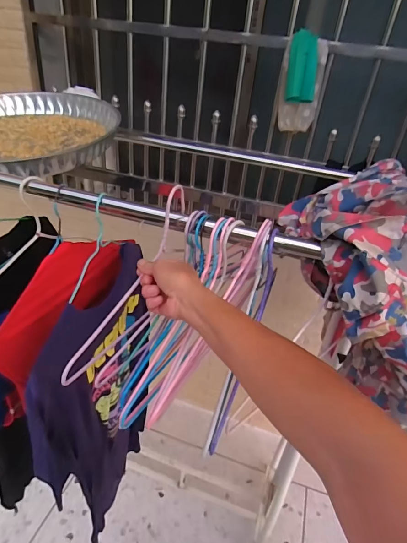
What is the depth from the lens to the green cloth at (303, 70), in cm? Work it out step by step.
Opposite edges: (306, 29), (298, 103)
Actual size across the view ≈ 19.1 cm
Size in the image = √((306 - 298)² + (103 - 29)²) = 74 px
Focal length ≈ 340 px
Distance = focal length × actual size / size in the image = 340 × 19.1 / 74 = 87.8 cm
